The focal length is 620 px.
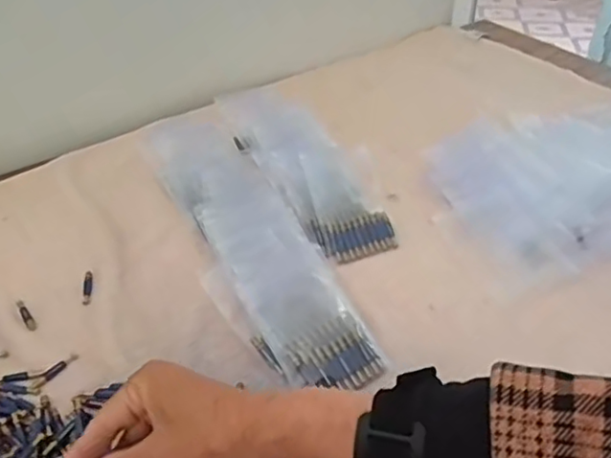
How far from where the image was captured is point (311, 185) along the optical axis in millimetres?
594

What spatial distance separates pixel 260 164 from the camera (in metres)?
0.602

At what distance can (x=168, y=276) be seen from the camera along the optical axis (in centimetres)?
56.6

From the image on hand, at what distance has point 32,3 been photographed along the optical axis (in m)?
0.691

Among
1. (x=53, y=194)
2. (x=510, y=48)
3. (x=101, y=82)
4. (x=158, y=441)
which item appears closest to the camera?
(x=158, y=441)

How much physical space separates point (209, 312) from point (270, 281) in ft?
0.210

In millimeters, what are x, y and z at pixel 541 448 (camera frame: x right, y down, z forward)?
(106, 98, 277)

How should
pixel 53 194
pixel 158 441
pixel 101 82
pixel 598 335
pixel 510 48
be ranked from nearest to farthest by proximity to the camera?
1. pixel 158 441
2. pixel 598 335
3. pixel 53 194
4. pixel 101 82
5. pixel 510 48

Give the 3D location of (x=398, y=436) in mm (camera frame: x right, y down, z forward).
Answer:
(46, 101, 303)

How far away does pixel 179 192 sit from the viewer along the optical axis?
633mm

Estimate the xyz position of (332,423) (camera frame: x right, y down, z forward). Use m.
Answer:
(0.014, 0.100, 0.318)

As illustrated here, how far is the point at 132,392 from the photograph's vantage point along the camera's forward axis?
35.7 centimetres

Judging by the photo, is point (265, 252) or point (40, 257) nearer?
point (265, 252)

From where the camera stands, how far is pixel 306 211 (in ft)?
1.926

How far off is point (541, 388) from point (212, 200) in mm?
378

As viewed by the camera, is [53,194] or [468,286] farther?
[53,194]

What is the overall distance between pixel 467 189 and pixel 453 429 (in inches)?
13.83

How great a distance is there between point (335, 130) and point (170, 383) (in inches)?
17.70

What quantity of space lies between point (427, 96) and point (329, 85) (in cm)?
12.6

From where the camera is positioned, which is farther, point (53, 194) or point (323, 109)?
point (323, 109)

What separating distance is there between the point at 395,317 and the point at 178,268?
0.666 feet

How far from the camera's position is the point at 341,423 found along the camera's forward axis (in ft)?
1.040

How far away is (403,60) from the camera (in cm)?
87.1
